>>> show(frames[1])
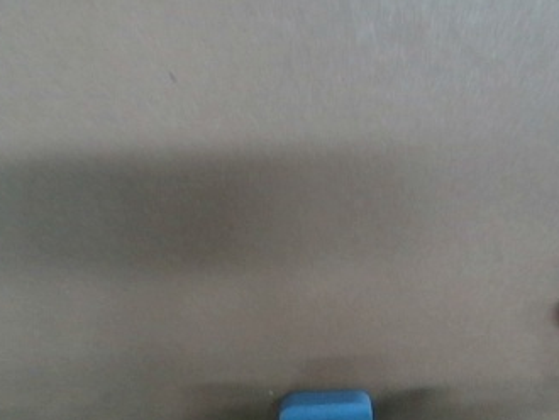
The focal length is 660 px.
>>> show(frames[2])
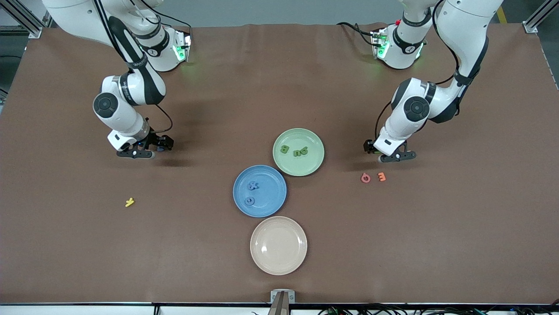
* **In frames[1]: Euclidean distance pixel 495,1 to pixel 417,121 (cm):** 3.4
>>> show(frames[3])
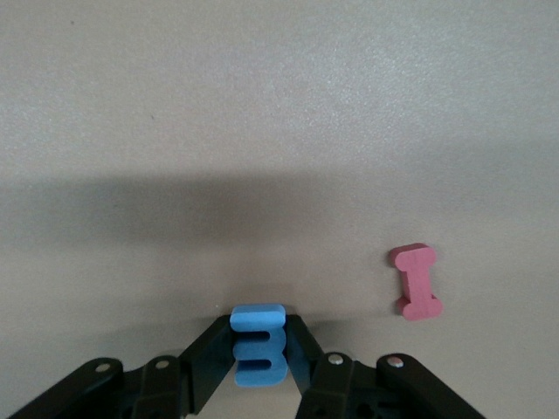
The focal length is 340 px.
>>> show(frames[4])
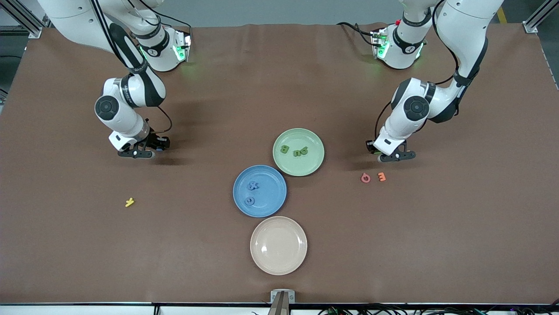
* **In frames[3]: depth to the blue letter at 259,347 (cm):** 14.3
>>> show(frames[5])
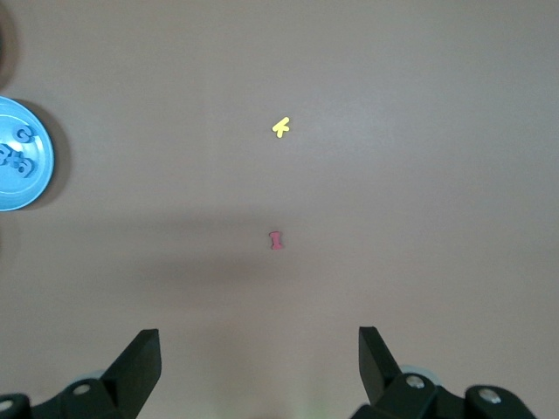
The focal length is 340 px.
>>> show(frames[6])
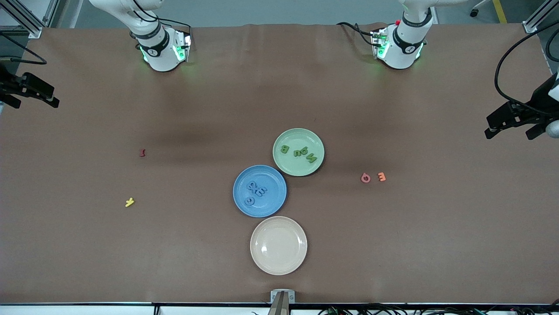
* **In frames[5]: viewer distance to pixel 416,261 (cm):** 62.6
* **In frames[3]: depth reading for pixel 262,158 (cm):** 13.8
